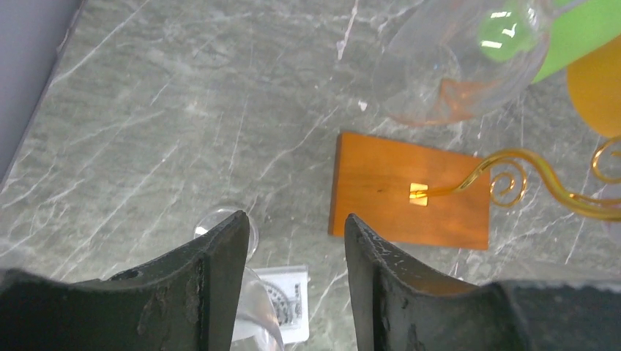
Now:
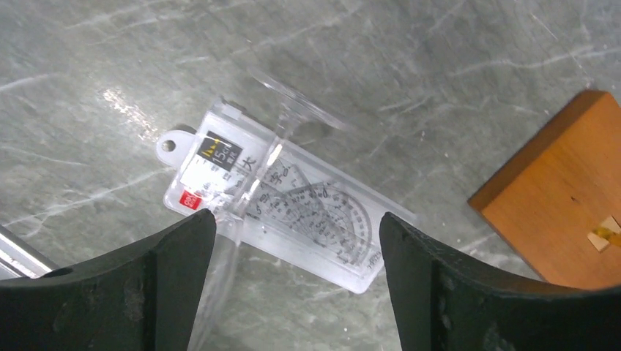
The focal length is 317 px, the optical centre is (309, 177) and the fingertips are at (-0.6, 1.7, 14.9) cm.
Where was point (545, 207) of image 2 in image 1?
[368, 207]
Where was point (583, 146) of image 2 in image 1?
[359, 163]
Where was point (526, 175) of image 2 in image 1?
[340, 198]
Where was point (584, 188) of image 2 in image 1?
[380, 181]
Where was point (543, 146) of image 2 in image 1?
[337, 178]
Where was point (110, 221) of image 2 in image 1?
out of view
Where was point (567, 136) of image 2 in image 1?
[344, 165]
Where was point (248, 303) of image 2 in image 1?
out of view
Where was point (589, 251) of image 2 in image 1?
[420, 210]
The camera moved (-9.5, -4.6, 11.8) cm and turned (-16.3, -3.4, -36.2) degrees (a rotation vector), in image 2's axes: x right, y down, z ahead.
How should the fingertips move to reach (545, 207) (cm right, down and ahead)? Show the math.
Same point in image 1: (368, 207)
Lens distortion: small
With the camera's turn undone = (368, 207) rotated by (16.3, 3.4, 36.2) degrees = (385, 157)
Disparity in x = 385 - 545 = -160 px
Pixels from centre = 385 - 309 = 76 px
Depth = (focal length * move right - pixels from centre * move ahead) / disparity = (317 * (-9.5) - 76 * 11.8) / (-160) = (-3011.5 - 896.8) / (-160) = -3908.3 / (-160) = 24.4 cm
Right of the camera: about 18.4 cm
Down from the camera: about 2.3 cm
Offset = (right, down, depth) - fingertips = (18.4, 2.3, 24.4) - (-0.6, 1.7, 14.9) = (19.0, 0.6, 9.5) cm
Between the fingers? no
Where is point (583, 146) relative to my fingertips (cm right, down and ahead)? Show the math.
Same point in image 1: (359, 163)
Lens distortion: small
With the camera's turn undone = (359, 163) rotated by (16.3, 3.4, 36.2) degrees = (407, 115)
Disparity in x = 407 - 583 = -176 px
Pixels from centre = 407 - 309 = 98 px
Depth = (focal length * move right - pixels from centre * move ahead) / disparity = (317 * (-9.5) - 98 * 11.8) / (-176) = (-3011.5 - 1156.4) / (-176) = -4167.9 / (-176) = 23.7 cm
Right of the camera: about 20.8 cm
Down from the camera: about -2.4 cm
Offset = (right, down, depth) - fingertips = (20.8, -2.4, 23.7) - (-0.6, 1.7, 14.9) = (21.4, -4.1, 8.8) cm
Between the fingers? no
